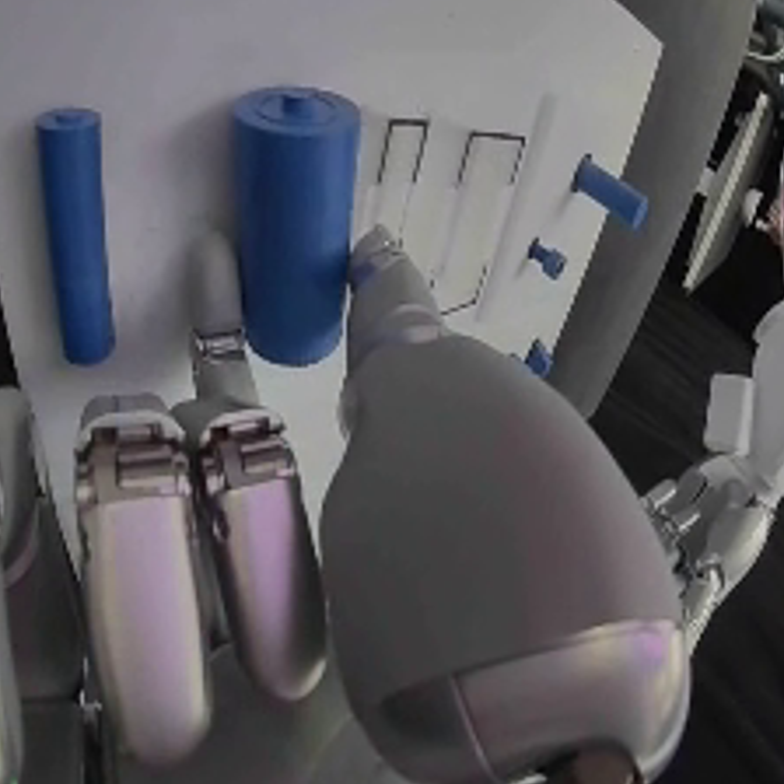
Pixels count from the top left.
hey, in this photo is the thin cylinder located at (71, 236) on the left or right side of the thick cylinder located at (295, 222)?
Left.
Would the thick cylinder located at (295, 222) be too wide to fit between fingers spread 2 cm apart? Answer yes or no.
Yes.
